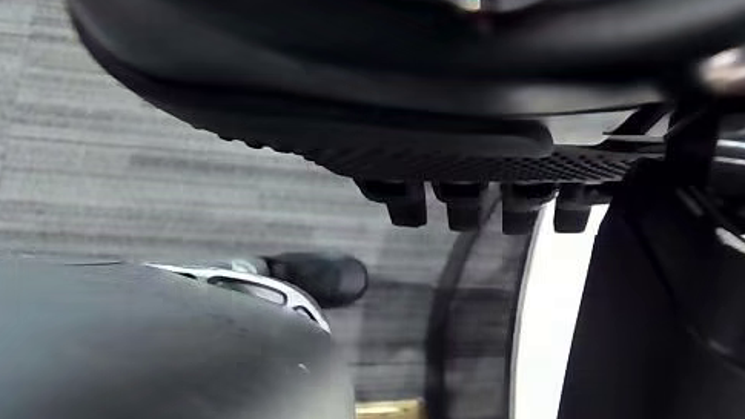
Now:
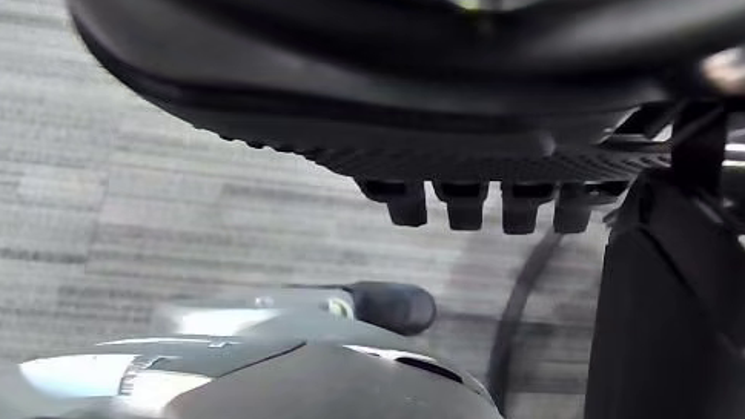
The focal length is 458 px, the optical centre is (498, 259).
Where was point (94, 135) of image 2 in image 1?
out of view
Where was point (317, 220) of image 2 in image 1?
[236, 190]
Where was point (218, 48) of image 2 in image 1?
on the gripper
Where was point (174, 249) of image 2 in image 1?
[80, 225]
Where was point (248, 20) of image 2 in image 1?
on the gripper
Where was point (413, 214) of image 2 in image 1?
on the gripper
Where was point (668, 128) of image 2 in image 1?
on the gripper
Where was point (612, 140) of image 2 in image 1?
on the gripper
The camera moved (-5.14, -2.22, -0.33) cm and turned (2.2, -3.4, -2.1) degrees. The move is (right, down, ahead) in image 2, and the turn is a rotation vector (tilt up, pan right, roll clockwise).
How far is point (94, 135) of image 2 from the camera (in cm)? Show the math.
In image 1: out of view, so can't triangulate
Estimated depth ≈ 53.2 cm
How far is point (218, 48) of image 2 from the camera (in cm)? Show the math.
In image 1: it moves with the camera, so can't triangulate
Estimated depth ≈ 4.9 cm
